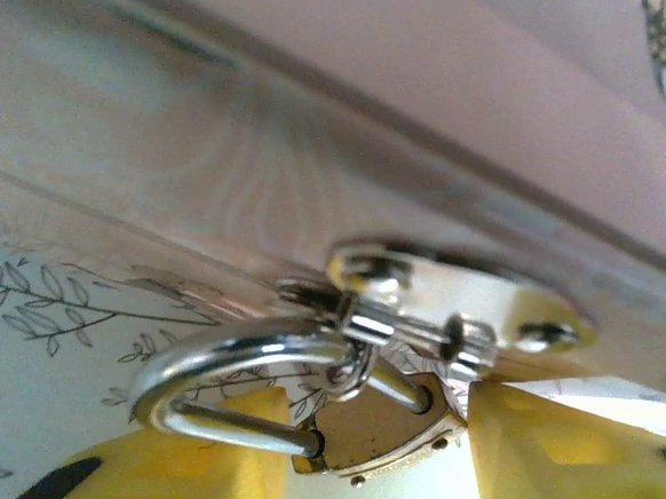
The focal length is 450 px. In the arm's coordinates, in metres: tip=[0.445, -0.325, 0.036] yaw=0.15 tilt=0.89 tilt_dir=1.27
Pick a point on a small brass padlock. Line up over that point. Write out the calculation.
Small brass padlock: at (367, 427)
Where the gripper would land: (378, 406)
Offset right in the image: about -0.003 m
Offset up in the image: about -0.004 m
Image right, in the arm's axes = (cos(yaw), sin(yaw)) = (cos(0.15), sin(0.15)) = (0.989, 0.149)
Image up, in the arm's axes = (-sin(yaw), cos(yaw)) = (-0.149, 0.989)
Move = offset right * image right + offset up * image up = -0.003 * (0.989, 0.149) + (-0.004) * (-0.149, 0.989) = (-0.002, -0.004) m
New position = tip + move = (0.445, -0.325) + (-0.002, -0.004) = (0.443, -0.329) m
Length of the move = sqrt((-0.002)^2 + (-0.004)^2) = 0.004 m
Already lined up (within 0.02 m)? 0.004 < 0.02, so yes
